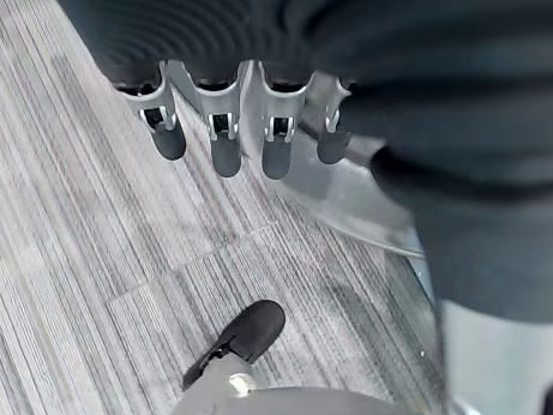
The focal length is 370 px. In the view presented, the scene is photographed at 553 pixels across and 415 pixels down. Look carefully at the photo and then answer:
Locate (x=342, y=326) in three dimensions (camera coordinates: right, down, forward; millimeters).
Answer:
(102, 185, 583)

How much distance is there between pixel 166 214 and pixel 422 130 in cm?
55.0

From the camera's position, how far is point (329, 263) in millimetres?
605

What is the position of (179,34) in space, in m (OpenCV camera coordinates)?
(-0.021, -0.036, 0.080)

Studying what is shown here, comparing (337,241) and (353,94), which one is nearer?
(353,94)

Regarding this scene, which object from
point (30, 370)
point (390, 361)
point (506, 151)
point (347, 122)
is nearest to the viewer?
point (506, 151)

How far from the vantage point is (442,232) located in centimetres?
7.8

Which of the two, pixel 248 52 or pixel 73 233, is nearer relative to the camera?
pixel 248 52

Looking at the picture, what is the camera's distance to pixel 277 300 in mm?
577

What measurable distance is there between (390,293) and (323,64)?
0.58 meters

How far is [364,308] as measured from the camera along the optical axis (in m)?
0.60

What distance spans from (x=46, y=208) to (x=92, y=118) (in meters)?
0.16

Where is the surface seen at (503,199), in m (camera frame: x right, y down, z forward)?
(0.039, -0.001, 0.067)

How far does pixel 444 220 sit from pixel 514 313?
2.5cm

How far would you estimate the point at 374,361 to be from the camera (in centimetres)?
57.8

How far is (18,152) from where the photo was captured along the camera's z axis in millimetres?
568

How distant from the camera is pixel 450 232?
7.6cm

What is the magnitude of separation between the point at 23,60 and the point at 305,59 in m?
0.71

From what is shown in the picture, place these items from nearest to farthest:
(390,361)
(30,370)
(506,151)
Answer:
(506,151) → (30,370) → (390,361)

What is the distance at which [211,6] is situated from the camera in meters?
0.07

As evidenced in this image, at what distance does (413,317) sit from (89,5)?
2.054ft

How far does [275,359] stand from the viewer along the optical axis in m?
0.56

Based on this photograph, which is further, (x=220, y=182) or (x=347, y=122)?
(x=220, y=182)
